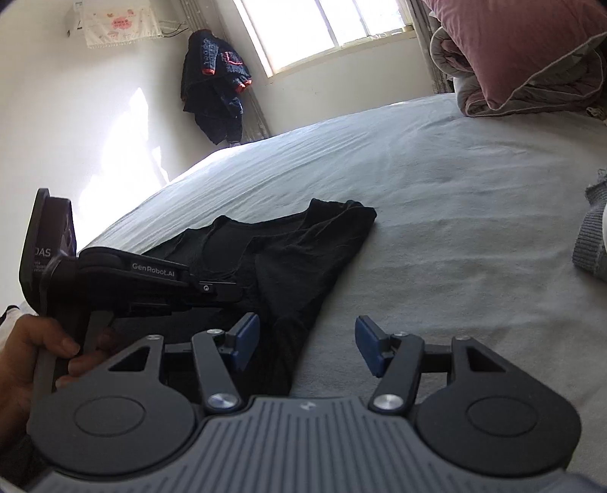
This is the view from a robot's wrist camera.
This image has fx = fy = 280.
The distance separating the dark blue jacket at pixel (215, 80) and the spot at (80, 117) is roughly 1.17 meters.
Taking depth into account, the spot at (164, 156) and the spot at (514, 312) are 2.44 meters apart.
The distance separating the spot at (250, 83) and the spot at (128, 196) is roughly 1.40 meters.
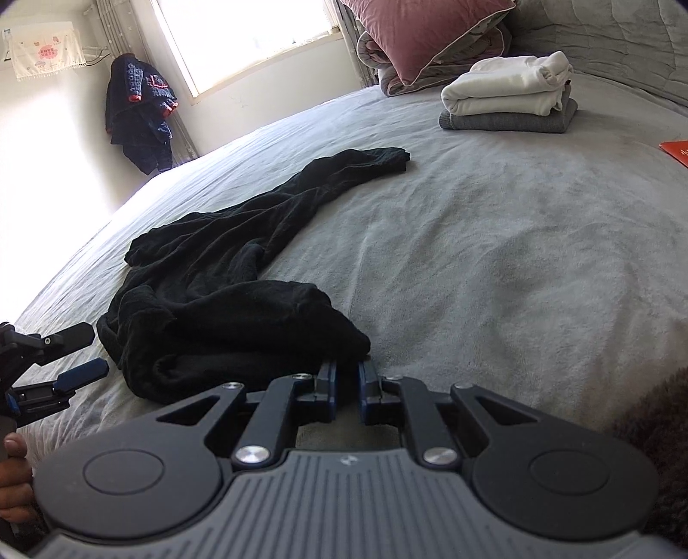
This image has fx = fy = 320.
The distance separating the grey bed at pixel (494, 267) and the crumpled black garment at pixel (224, 296) is roughly 0.16 meters.
Taking depth into account, the spot at (519, 412) and the spot at (300, 91) are 2.74 meters apart.
The distance separating the spot at (197, 86) and the spot at (444, 541) is roughly 3.17 meters.
